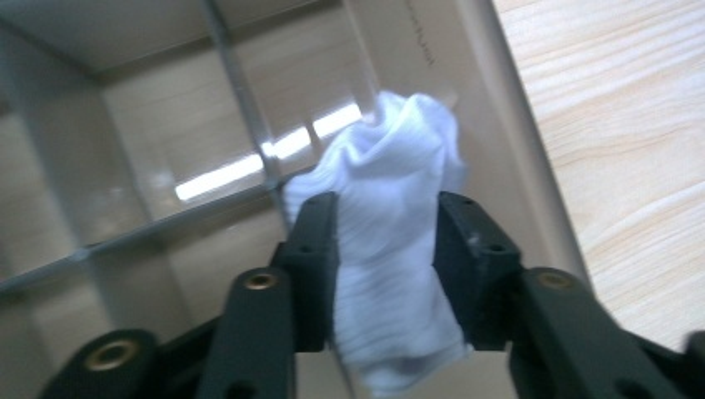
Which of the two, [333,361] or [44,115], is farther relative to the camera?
[333,361]

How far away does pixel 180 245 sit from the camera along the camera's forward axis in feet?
0.507

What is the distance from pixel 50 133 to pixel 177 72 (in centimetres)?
5.8

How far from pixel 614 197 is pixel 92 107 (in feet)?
0.782

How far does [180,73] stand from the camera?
15.6 cm

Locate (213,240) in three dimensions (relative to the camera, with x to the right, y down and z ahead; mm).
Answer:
(-60, 18, 156)

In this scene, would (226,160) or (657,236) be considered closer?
(226,160)

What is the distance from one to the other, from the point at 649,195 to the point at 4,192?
11.55 inches

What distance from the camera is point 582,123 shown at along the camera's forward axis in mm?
175

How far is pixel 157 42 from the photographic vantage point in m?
0.149

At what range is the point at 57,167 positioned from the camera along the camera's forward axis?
11.0 cm

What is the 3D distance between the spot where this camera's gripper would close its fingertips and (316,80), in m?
0.081

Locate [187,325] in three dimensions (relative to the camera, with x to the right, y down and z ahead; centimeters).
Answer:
(-7.0, 5.3, 15.1)

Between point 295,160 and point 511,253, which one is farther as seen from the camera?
point 295,160

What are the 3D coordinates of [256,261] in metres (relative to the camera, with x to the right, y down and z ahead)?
(-0.042, 0.027, 0.159)

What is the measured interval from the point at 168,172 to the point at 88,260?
0.191ft

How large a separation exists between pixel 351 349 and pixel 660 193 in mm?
179

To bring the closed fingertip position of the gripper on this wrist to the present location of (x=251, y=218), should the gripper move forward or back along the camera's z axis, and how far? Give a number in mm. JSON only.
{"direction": "forward", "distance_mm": 45}

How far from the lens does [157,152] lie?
155mm

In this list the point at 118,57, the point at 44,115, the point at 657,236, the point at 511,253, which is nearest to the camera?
the point at 511,253

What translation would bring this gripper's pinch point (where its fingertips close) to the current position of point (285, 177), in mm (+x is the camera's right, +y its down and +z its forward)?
(-39, -17, 45)

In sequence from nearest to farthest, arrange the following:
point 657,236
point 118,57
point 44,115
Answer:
point 44,115 < point 118,57 < point 657,236

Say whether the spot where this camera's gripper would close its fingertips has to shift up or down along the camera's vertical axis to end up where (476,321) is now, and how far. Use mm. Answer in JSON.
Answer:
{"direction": "down", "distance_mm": 19}

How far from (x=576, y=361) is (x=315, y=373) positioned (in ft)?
0.434

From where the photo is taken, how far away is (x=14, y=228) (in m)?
0.148

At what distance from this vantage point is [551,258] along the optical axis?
0.569ft

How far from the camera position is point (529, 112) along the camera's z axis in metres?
0.172
